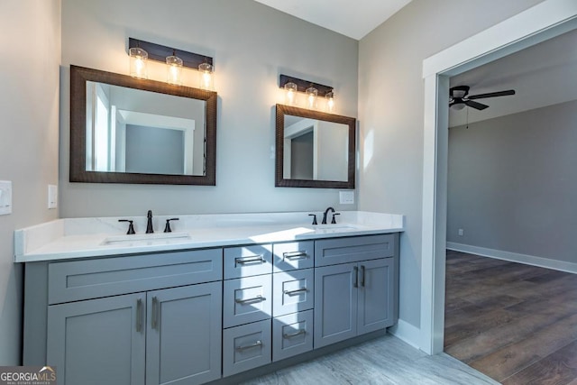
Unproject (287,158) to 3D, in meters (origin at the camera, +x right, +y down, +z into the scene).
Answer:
(-0.01, -0.29, 2.26)

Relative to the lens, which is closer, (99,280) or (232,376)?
(99,280)

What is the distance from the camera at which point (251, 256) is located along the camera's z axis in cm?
158

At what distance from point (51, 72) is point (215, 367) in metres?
1.85

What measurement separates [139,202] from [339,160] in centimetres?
172

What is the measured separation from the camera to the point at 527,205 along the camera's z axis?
435 cm

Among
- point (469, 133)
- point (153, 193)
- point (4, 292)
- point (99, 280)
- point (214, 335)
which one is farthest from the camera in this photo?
point (469, 133)

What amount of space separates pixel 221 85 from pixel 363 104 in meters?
1.36

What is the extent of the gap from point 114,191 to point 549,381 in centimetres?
298

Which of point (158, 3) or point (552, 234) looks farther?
point (552, 234)

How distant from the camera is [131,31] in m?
1.76

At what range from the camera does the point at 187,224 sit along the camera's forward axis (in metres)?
1.88

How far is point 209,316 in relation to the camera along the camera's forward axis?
4.80 ft

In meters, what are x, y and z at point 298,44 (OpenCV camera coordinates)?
(0.09, -1.30, 2.35)

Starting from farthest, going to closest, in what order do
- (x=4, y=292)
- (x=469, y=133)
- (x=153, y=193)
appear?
(x=469, y=133) → (x=153, y=193) → (x=4, y=292)

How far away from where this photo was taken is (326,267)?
185 centimetres

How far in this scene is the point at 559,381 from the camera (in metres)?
1.66

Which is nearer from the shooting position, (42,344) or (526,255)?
(42,344)

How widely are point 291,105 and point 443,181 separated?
134 cm

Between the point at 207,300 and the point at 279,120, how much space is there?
1.47 metres

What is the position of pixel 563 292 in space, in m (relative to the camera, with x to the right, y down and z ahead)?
(3.27, 1.19, 3.16)

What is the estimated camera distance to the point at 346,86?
260 cm

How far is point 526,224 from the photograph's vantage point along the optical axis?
4363 mm
